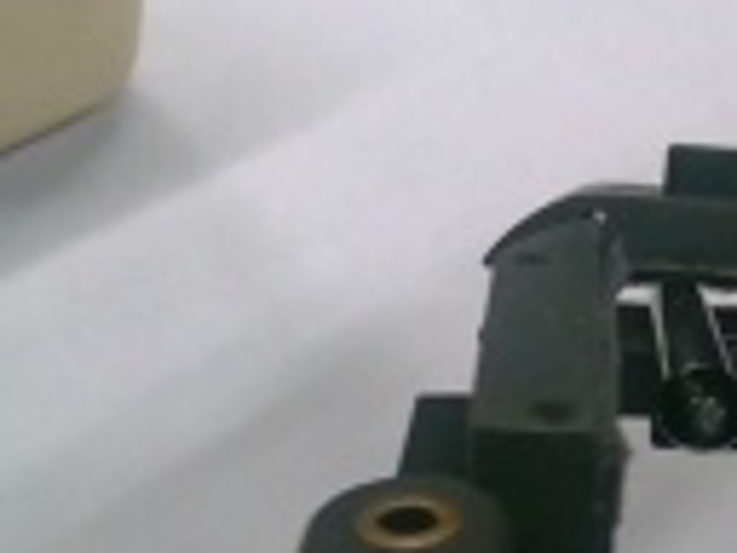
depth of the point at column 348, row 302 29.0 centimetres
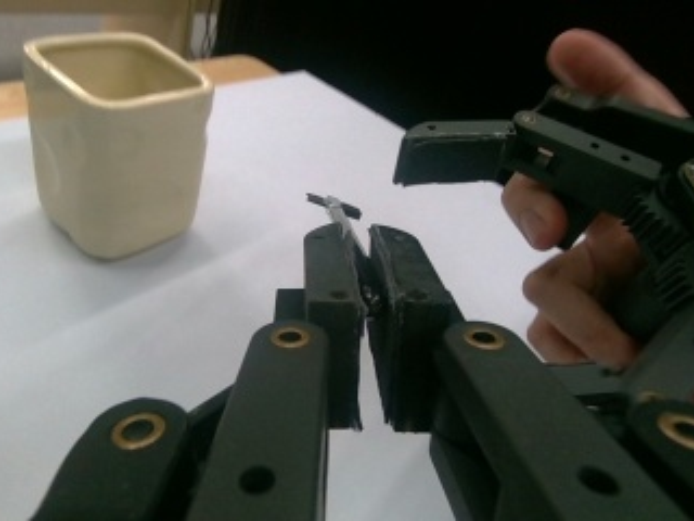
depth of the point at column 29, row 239 27.5 centimetres
